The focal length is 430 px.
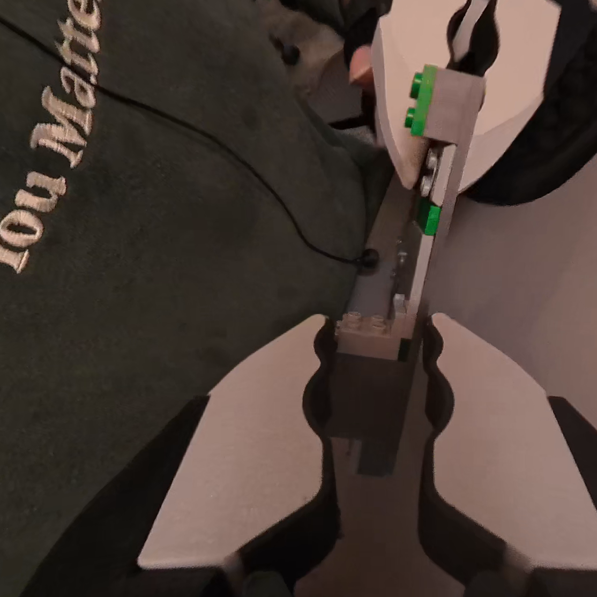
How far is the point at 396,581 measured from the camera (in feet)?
0.658

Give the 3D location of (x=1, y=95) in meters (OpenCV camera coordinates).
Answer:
(-0.089, -0.062, 0.165)

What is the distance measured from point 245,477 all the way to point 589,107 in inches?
10.29

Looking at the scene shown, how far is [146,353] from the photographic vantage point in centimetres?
19.8

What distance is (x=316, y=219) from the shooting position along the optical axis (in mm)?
260

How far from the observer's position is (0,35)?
0.549 ft

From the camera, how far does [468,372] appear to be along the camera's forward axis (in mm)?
94

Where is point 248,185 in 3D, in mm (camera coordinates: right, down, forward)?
(-20, -53, 229)

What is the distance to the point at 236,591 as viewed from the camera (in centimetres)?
6.2

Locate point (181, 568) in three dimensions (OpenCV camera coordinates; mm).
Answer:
(-16, 39, 62)

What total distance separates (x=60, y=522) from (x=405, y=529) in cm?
15.4

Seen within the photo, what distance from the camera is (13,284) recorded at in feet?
0.558

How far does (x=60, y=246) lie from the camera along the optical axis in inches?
7.04

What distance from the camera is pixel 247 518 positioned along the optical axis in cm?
6.7
